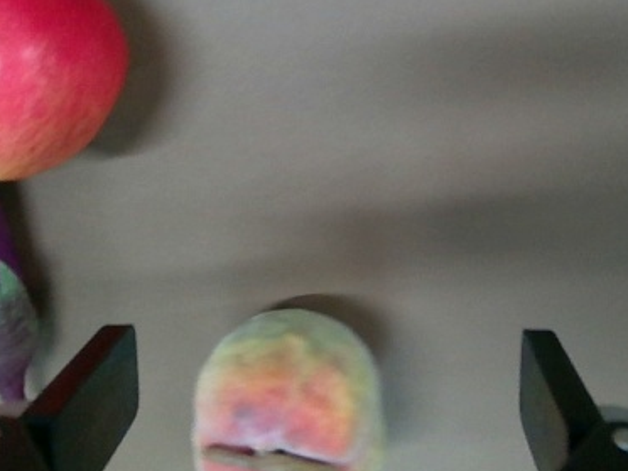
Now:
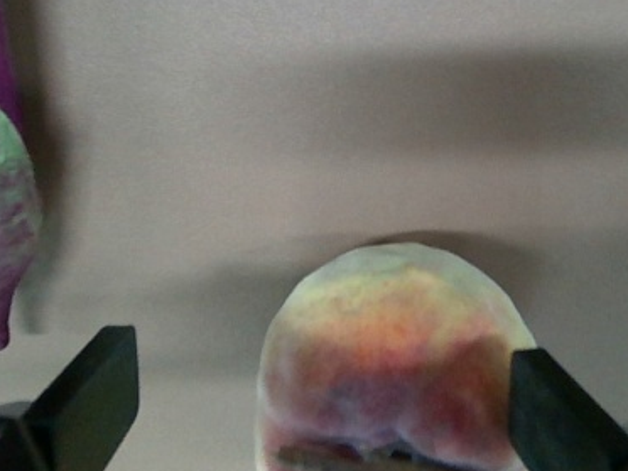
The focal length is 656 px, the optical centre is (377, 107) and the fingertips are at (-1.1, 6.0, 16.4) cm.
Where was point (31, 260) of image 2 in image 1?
[34, 350]
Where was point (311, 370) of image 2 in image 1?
[222, 400]
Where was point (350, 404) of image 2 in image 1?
[245, 421]
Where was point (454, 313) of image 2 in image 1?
[310, 364]
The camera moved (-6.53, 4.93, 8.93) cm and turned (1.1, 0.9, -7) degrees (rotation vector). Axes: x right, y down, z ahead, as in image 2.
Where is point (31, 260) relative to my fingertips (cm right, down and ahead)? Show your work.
In image 1: (34, 350)
Lens distortion: small
Corrected for the turn = (34, 350) rotated by (-1.1, -0.9, 7) degrees = (-10, 322)
Parallax in y = 322 − 260 = 62 px
Pixels from centre = 322 − 107 = 215 px
Depth = (focal length × move down − pixels from centre × move ahead) ÷ parallax = (656 × 4.93 − 215 × 8.93) ÷ 62 = (3234.08 − 1919.95) ÷ 62 = 1314.13 ÷ 62 = 21.2 cm
Right of the camera ≈ -11.4 cm
Down from the camera ≈ 5.0 cm
From the fingertips = (right, down, depth) − fingertips = (-11.4, 5.0, 21.2) − (-1.1, 6.0, 16.4) = (-10.3, -1.0, 4.8) cm
Would closing now pinch that exact spot? no
